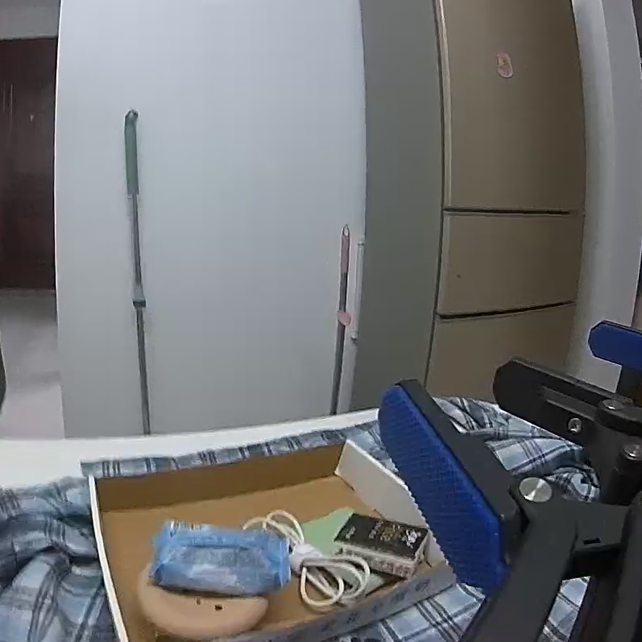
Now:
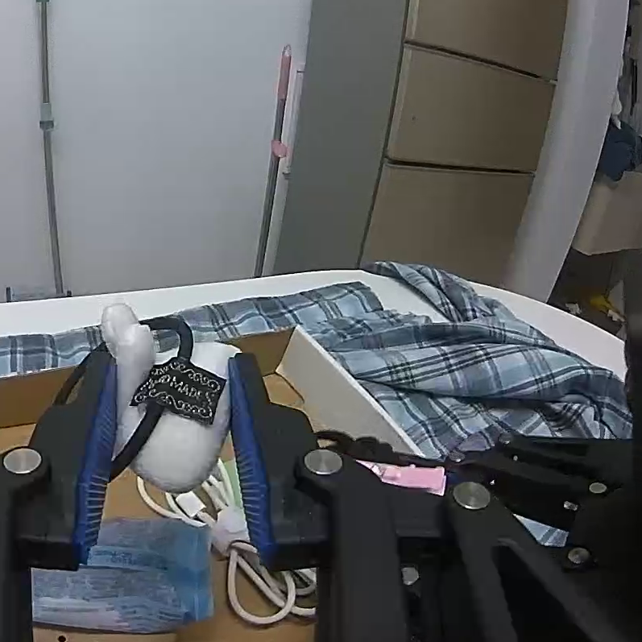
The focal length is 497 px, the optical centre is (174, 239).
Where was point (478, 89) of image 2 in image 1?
[512, 237]
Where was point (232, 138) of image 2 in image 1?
[304, 309]
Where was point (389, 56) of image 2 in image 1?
[432, 223]
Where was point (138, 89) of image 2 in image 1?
[219, 271]
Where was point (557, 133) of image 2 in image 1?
[595, 257]
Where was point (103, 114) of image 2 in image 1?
[189, 294]
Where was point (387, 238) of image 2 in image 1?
[443, 383]
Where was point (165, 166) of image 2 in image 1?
[245, 338]
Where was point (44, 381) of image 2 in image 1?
[178, 475]
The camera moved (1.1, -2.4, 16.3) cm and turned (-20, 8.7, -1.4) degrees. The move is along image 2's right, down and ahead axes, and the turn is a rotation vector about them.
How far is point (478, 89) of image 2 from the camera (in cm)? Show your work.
Match in image 1: (512, 237)
Lens distortion: too large to triangulate
Depth ≈ 89.6 cm
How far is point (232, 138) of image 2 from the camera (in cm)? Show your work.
Match in image 1: (304, 309)
Lens distortion: small
With the camera's turn undone = (304, 309) rotated by (20, -8.7, 1.4) degrees = (227, 136)
Shift in x = 227 − 232 = -5 px, too small to triangulate
Depth ≈ 138.6 cm
